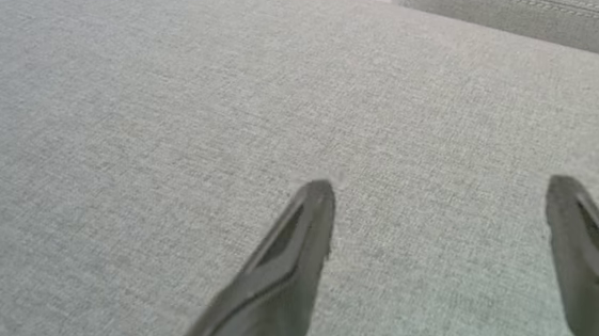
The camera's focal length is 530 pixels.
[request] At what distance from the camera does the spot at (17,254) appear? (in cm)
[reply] Close to 18.5 cm.
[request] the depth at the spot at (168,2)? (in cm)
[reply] Roughly 31.2 cm.
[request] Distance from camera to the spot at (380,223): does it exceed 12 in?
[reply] no
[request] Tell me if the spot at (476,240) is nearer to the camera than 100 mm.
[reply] no
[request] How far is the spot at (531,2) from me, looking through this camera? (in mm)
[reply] 390 mm, roughly.
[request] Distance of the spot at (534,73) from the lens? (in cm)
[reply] It's about 24.5 cm away.
